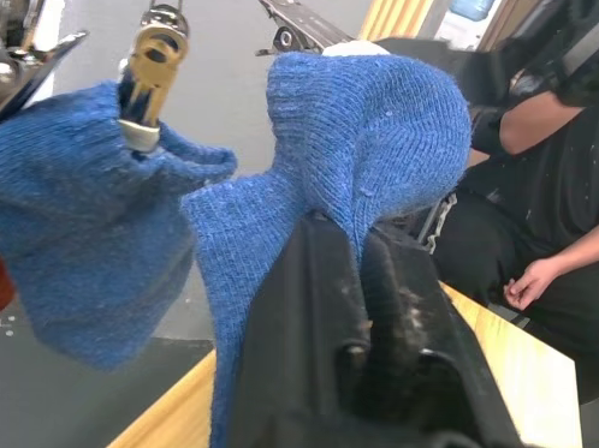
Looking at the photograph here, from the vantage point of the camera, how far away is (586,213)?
3.280ft

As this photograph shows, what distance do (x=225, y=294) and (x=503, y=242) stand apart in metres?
1.039

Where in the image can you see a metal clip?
(153,70)

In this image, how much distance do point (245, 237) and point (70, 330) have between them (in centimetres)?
11.6

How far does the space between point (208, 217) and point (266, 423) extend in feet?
0.165

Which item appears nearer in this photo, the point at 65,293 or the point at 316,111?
the point at 316,111

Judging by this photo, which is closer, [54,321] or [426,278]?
[426,278]

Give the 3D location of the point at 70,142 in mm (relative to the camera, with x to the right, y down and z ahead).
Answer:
(-63, -23, 129)

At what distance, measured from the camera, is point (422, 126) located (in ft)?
0.337

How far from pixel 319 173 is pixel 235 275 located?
26 mm

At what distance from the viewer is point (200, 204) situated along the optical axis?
0.099 m

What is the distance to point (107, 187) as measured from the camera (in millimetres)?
140

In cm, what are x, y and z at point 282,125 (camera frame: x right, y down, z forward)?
(-0.4, -2.2, 10.3)

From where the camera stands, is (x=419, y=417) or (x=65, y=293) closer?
(x=419, y=417)

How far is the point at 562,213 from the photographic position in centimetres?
100.8

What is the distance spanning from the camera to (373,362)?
6.6cm

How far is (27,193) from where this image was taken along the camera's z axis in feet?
0.440

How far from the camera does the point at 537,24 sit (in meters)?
0.136
